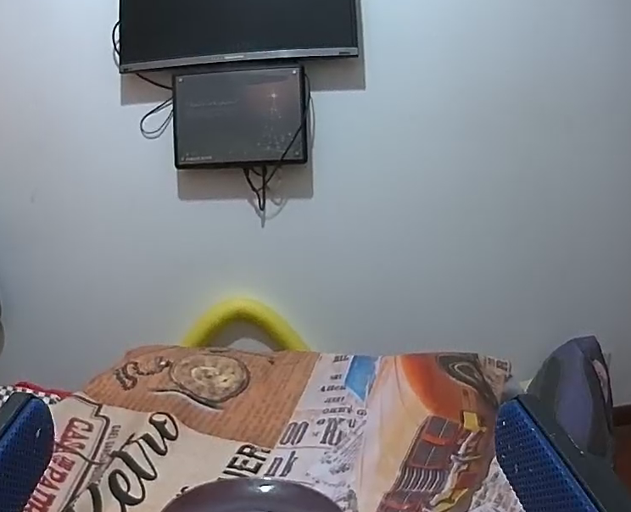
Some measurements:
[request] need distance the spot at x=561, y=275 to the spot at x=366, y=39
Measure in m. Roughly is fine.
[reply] It's about 1.0 m.
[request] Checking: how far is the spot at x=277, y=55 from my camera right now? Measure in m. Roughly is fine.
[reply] Approximately 1.4 m.
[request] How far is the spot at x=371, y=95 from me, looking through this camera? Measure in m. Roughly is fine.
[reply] About 1.5 m.
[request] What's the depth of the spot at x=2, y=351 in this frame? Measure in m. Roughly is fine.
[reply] It's about 1.7 m away.
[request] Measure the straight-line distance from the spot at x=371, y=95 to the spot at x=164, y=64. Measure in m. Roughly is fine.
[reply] Straight line: 0.6 m.
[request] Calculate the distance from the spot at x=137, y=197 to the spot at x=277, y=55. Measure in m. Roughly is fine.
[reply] Approximately 0.6 m.
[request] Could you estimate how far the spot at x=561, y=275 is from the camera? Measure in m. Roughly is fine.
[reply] Close to 1.6 m.
